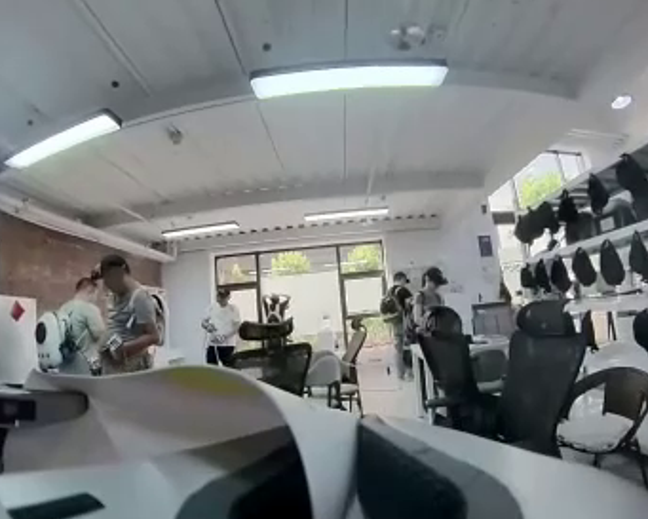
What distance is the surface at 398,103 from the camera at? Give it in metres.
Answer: ~2.22 meters
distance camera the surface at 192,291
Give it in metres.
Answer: ~4.84 meters
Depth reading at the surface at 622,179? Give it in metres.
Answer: ~1.01 meters
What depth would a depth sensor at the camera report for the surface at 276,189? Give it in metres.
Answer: ~3.71 meters
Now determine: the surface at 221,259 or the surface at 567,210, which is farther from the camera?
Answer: the surface at 221,259
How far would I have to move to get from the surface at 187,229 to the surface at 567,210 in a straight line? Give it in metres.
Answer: ~4.37 meters
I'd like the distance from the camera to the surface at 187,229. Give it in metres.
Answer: ~4.01 meters
